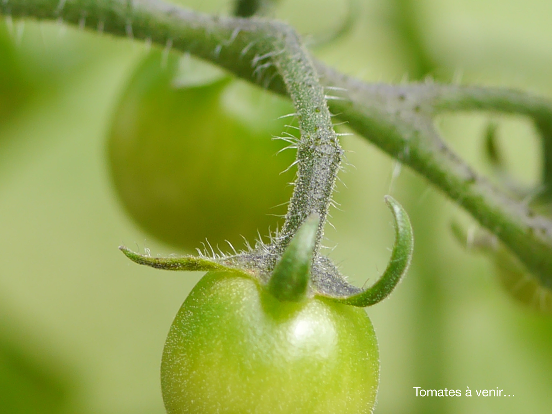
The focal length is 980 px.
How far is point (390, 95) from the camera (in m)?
0.097
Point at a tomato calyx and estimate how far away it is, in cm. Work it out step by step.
Position in the image: (300, 264)
Opposite edges: (128, 257), (408, 264)
Apparent size = √((408 − 128)² + (264 − 257)²) = 280 px
Actual size ≈ 2.1 cm
Distance = focal length × actual size / apparent size = 980 × 2.1 / 280 = 7.3 cm
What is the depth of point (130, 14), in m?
0.093
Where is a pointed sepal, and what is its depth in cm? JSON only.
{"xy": [175, 262], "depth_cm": 7.5}
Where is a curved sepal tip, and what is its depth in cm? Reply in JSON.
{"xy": [394, 262], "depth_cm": 7.1}
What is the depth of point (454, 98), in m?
0.101
